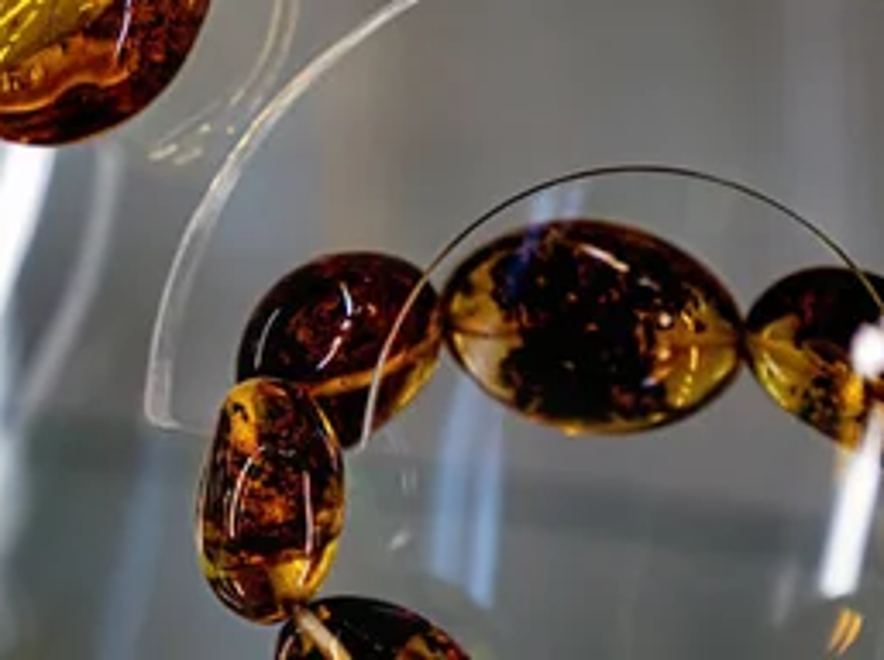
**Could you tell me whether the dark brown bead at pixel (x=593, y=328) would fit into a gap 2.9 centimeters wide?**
yes

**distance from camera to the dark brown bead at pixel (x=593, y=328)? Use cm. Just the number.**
23.3

